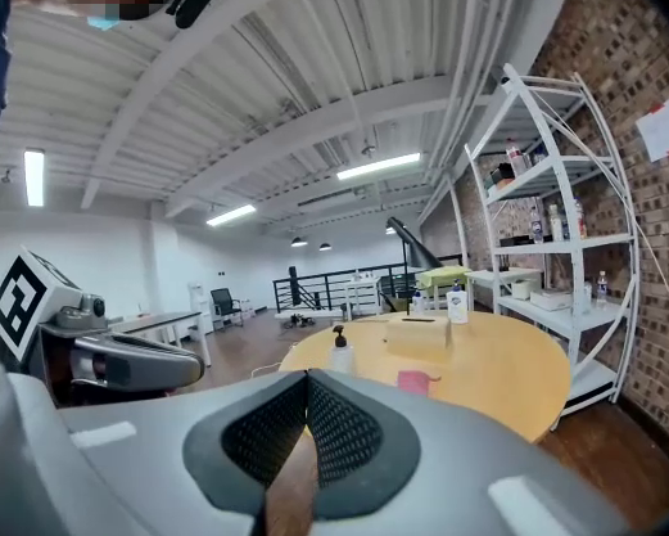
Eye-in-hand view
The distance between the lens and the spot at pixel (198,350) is 254.2 cm.
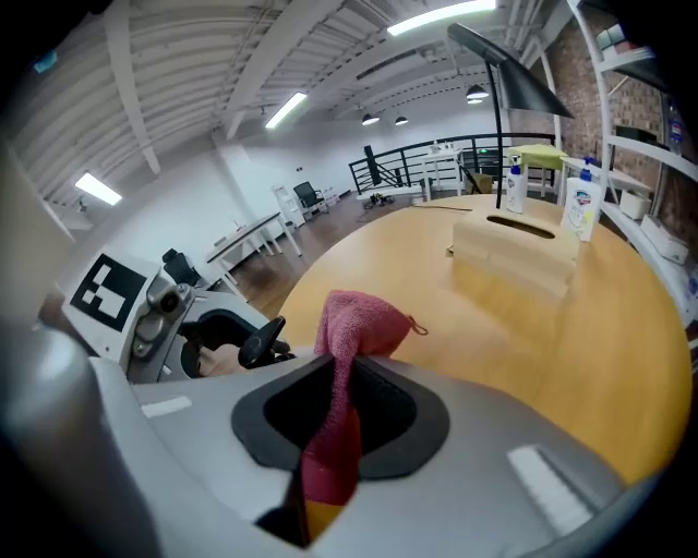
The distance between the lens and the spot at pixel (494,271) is 24.6 cm.
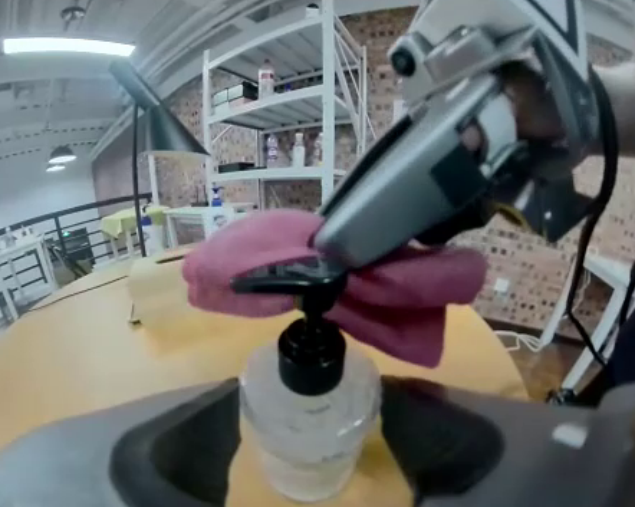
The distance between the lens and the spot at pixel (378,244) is 10.5 cm.
